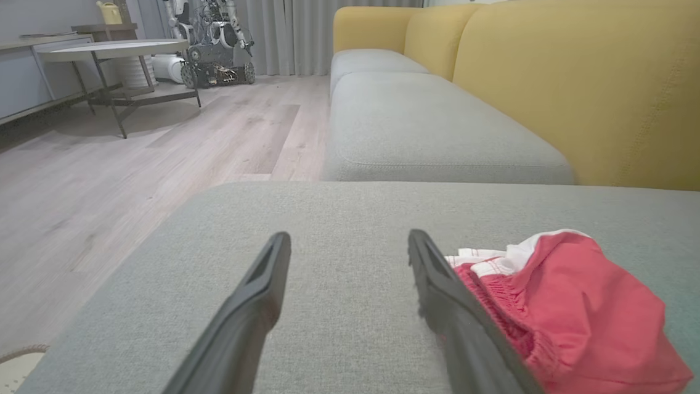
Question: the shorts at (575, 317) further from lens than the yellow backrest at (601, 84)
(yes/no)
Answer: No.

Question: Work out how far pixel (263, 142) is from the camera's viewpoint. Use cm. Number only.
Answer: 164.8

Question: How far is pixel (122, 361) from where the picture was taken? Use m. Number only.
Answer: 0.224

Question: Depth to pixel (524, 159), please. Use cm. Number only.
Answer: 65.7

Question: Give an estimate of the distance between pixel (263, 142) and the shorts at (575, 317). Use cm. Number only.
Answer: 163.1

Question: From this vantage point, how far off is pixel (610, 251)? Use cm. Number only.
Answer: 31.8

